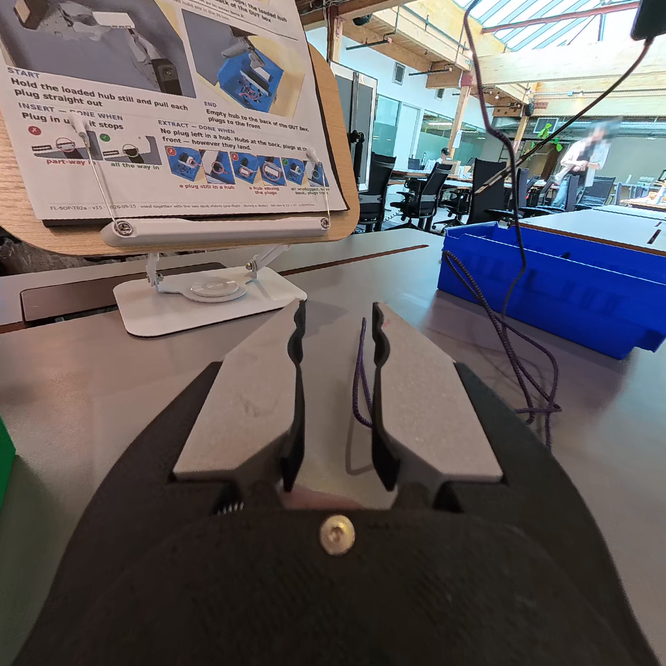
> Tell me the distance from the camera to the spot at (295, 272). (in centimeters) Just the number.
53.0
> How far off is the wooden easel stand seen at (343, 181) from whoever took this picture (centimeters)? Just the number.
37.4
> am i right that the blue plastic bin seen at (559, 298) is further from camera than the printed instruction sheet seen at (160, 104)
yes
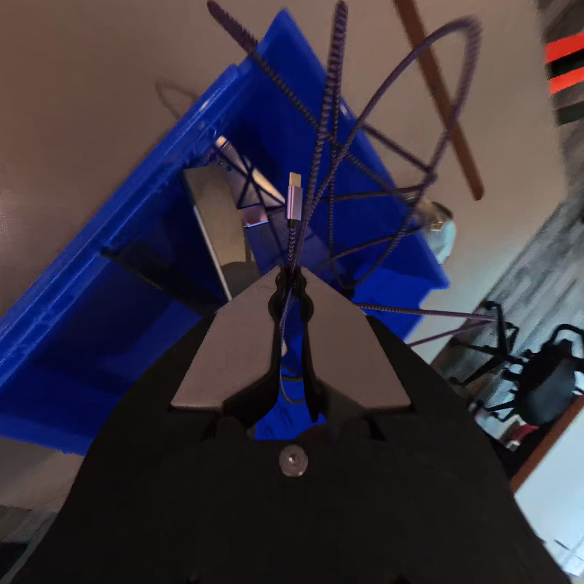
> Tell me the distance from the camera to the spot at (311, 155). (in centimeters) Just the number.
18.0
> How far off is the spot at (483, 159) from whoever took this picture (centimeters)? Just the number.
32.2
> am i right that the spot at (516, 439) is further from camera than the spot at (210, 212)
yes
